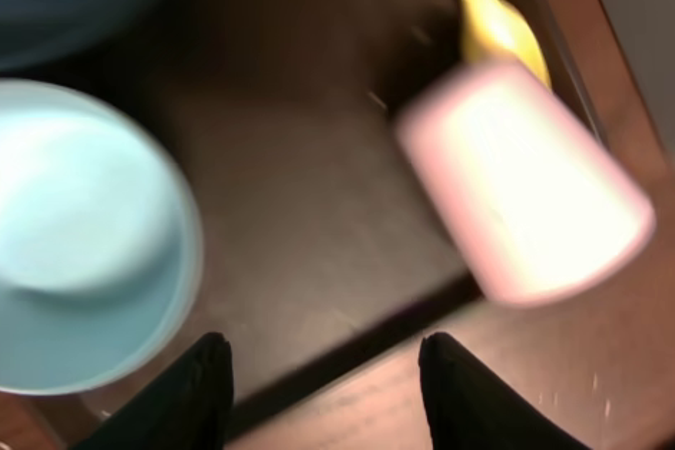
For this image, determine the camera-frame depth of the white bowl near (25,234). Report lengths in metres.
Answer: 0.205 metres
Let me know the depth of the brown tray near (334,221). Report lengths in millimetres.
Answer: 227 millimetres
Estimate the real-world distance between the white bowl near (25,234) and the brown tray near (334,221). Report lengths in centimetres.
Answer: 14.0 centimetres
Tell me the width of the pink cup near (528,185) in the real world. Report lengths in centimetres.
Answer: 6.8 centimetres
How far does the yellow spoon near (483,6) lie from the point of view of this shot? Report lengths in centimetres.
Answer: 21.0 centimetres
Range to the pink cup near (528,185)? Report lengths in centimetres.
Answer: 17.3 centimetres
